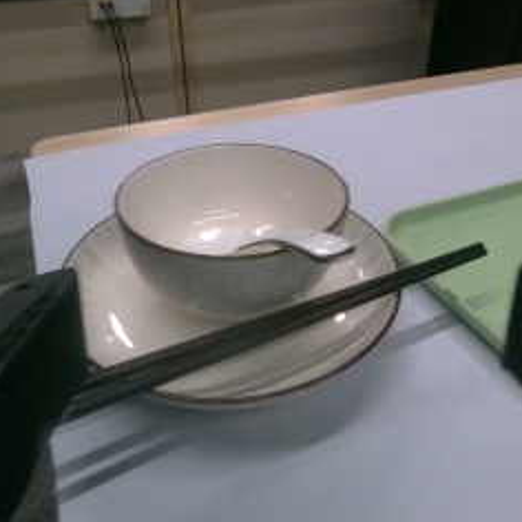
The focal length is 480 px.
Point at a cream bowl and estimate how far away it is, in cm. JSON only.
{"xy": [217, 195], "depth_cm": 28.6}
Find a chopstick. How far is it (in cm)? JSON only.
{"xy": [116, 383], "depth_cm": 17.9}
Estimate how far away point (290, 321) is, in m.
0.215
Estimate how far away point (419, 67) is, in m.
1.981
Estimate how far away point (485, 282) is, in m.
0.290
